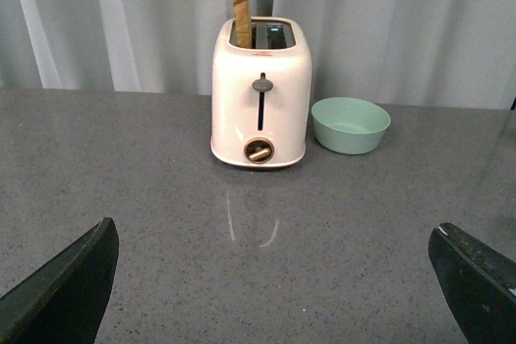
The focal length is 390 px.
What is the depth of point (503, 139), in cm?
65.3
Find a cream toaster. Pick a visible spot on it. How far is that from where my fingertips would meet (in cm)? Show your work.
Where the fingertips would meet: at (269, 234), depth ≈ 10.2 cm
Cream toaster: at (260, 83), depth ≈ 46.4 cm
Forward = object depth − fingertip depth = 46.4 − 10.2 = 36.2 cm
Right of the fingertips ≈ 2.1 cm
Down from the fingertips ≈ -10.2 cm
Straight-line distance = √(forward² + right² + down²) = √(36.2² + 2.1² + (-10.2)²) = 37.7 cm
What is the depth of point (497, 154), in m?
0.609
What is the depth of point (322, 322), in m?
0.352
